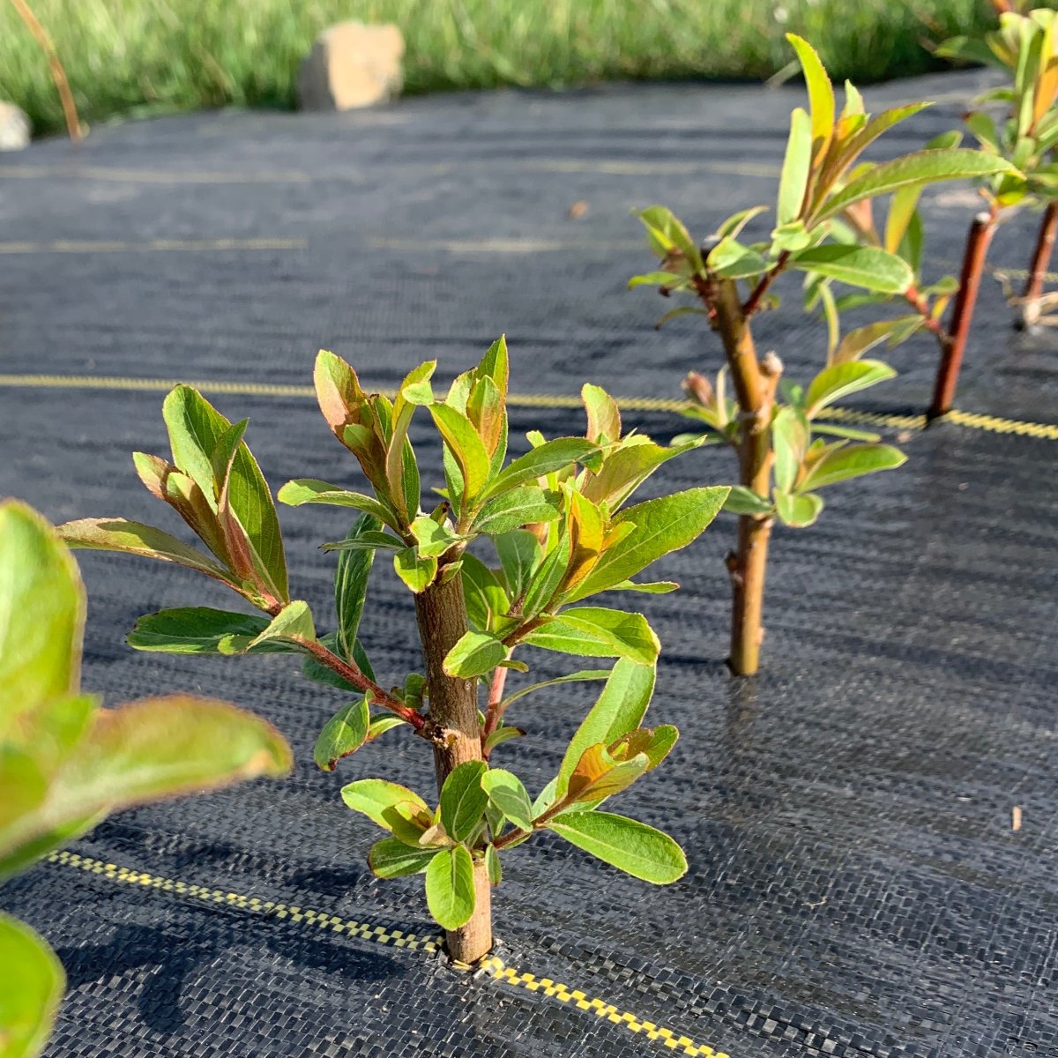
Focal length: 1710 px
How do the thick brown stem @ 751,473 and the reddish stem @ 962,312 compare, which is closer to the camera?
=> The thick brown stem.
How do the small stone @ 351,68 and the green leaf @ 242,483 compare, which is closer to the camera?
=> The green leaf.
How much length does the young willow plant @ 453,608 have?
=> 222 mm.
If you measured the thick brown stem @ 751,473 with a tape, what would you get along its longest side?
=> 172 mm.
